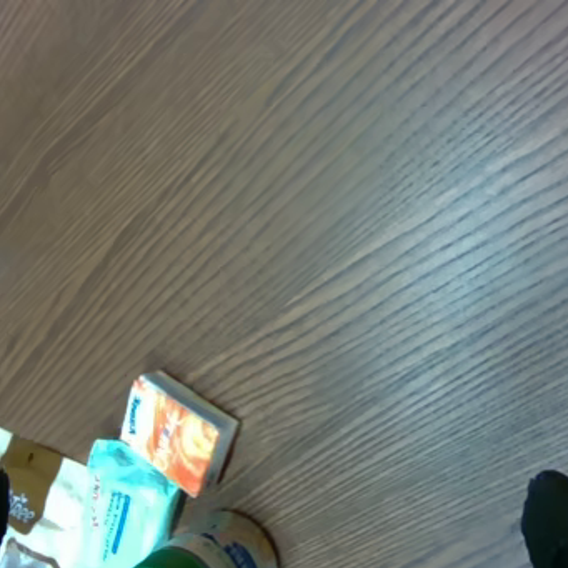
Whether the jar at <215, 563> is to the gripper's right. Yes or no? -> No.
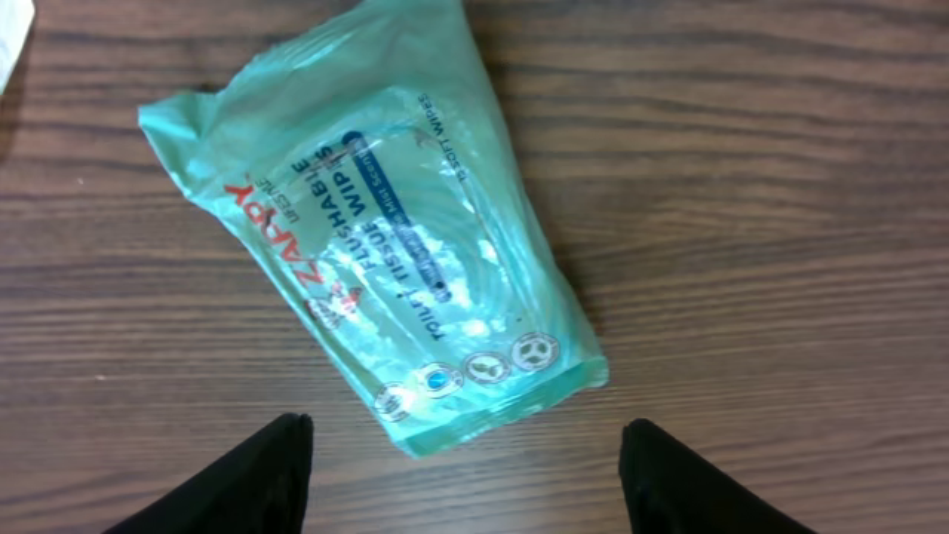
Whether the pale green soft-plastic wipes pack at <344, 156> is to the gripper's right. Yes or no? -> No.
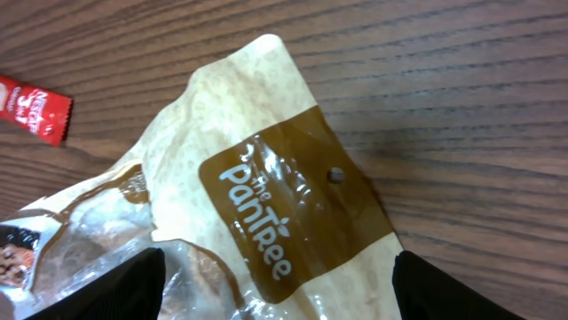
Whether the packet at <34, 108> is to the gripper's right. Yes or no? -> No.
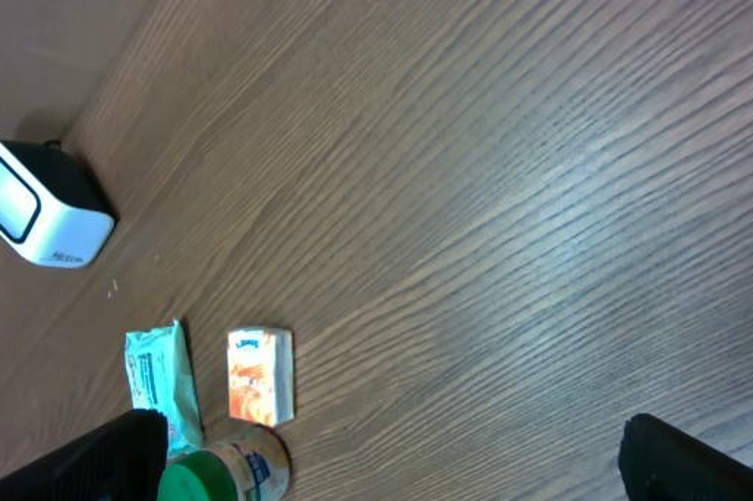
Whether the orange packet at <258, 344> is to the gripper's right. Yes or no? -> No.
